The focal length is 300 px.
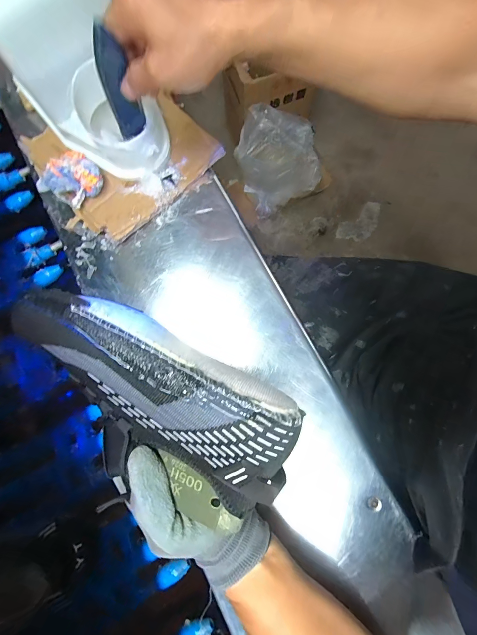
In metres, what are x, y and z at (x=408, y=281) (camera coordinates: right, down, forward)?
(0.262, -0.055, 0.463)

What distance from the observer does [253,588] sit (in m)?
0.247

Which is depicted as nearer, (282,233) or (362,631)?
(362,631)

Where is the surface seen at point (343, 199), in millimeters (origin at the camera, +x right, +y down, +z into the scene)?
(417, -472, 1196)

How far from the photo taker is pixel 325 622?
254 mm

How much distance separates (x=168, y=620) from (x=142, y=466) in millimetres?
304

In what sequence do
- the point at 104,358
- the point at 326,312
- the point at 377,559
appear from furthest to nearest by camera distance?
1. the point at 326,312
2. the point at 377,559
3. the point at 104,358

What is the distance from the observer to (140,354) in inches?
8.13

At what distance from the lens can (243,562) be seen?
25.1 centimetres

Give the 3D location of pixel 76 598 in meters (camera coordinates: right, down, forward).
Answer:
(-0.186, 0.323, 0.344)

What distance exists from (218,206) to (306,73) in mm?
179

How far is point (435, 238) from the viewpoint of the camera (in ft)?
3.922

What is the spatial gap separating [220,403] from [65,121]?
405mm

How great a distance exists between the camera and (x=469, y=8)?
20.7 cm

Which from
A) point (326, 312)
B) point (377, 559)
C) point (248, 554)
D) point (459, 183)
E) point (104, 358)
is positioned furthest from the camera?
point (459, 183)

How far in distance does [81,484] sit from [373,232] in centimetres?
121.6

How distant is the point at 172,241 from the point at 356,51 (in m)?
0.270

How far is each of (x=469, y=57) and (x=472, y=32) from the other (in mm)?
14

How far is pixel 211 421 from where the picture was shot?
0.191m

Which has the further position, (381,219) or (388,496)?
(381,219)

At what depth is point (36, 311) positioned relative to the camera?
221mm

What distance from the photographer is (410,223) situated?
3.925ft

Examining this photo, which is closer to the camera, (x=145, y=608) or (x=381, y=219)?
(x=145, y=608)
